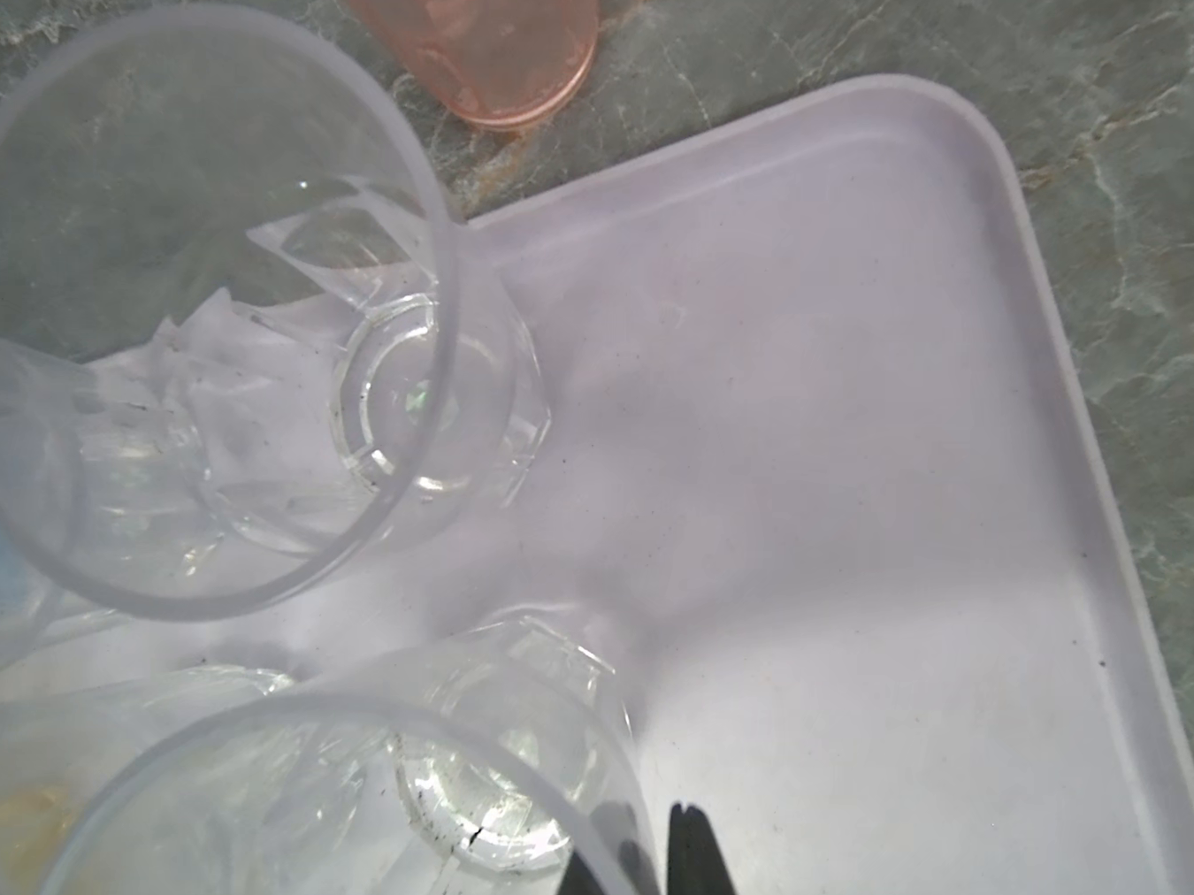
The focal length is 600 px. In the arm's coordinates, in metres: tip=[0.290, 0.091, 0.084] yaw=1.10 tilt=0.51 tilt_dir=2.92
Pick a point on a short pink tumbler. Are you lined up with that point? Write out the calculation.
Short pink tumbler: at (443, 20)
Going straight down, the gripper lands at: (670, 699)
Offset right in the image: about -0.044 m
Offset up in the image: about 0.149 m
Image right, in the arm's axes = (cos(yaw), sin(yaw)) = (cos(1.10), sin(1.10)) = (0.454, 0.891)
Image up, in the arm's axes = (-sin(yaw), cos(yaw)) = (-0.891, 0.454)
Move = offset right * image right + offset up * image up = -0.044 * (0.454, 0.891) + 0.149 * (-0.891, 0.454) = (-0.153, 0.028) m
Goal = tip + move = (0.290, 0.091) + (-0.153, 0.028) = (0.137, 0.119) m
Length of the move = sqrt((-0.153)^2 + 0.028^2) = 0.156 m
Lined up (within 0.02 m)? 0.156 >= 0.02, so no
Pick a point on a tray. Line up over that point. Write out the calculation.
Tray: at (815, 488)
Going straight down, the gripper lands at: (670, 699)
Offset right in the image: about 0.040 m
Offset up in the image: about 0.055 m
Image right, in the arm's axes = (cos(yaw), sin(yaw)) = (cos(1.10), sin(1.10)) = (0.454, 0.891)
Image up, in the arm's axes = (-sin(yaw), cos(yaw)) = (-0.891, 0.454)
Move = offset right * image right + offset up * image up = 0.040 * (0.454, 0.891) + 0.055 * (-0.891, 0.454) = (-0.031, 0.061) m
Goal = tip + move = (0.290, 0.091) + (-0.031, 0.061) = (0.259, 0.152) m
Length of the move = sqrt((-0.031)^2 + 0.061^2) = 0.068 m
Lined up before moving (within 0.02 m)? 0.068 >= 0.02, so no
